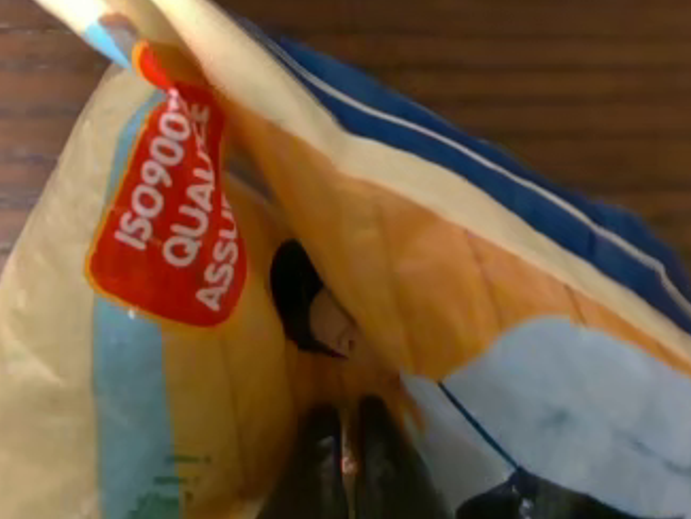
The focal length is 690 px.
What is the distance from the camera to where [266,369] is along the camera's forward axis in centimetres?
8.1

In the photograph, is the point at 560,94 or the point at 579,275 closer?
the point at 579,275

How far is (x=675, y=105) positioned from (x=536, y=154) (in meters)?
0.027

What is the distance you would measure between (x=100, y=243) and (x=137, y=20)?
1.01 inches

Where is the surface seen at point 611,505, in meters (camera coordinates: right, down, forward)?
(0.034, 0.032, 0.092)

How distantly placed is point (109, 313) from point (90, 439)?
0.046ft

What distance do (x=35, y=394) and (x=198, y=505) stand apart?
2.2 centimetres

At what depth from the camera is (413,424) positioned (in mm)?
88

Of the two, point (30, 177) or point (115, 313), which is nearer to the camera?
point (115, 313)

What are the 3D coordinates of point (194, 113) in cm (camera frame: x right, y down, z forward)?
(-1.6, -1.5, 7.1)

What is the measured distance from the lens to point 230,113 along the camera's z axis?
3.07 inches

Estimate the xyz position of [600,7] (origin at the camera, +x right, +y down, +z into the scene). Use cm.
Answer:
(4.4, -4.3, 11.6)

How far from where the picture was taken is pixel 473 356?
8.6 cm

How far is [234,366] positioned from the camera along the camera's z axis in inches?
3.05

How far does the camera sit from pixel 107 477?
0.246ft

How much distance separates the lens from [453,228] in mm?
83

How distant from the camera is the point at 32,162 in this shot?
10.7 centimetres

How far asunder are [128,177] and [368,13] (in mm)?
59

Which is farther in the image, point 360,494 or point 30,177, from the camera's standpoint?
point 30,177

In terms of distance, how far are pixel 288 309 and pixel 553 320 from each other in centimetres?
3.3

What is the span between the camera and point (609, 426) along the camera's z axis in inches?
3.55
